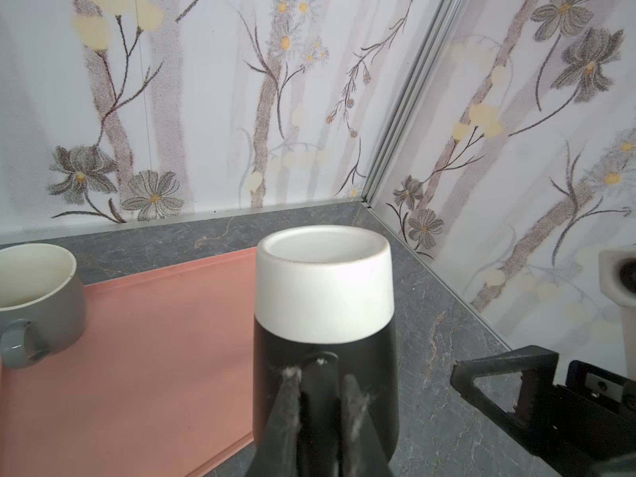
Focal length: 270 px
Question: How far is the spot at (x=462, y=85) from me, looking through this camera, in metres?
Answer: 0.612 m, roughly.

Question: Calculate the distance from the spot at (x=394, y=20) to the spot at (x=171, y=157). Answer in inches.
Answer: It comes to 21.4 in.

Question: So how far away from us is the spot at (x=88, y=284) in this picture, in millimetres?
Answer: Close to 382 mm.

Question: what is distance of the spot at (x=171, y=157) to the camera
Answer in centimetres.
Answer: Close to 49.5 cm.

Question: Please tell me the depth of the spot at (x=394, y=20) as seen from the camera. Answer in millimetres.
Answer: Maybe 577 mm.

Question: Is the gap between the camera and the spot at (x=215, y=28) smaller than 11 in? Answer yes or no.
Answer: no

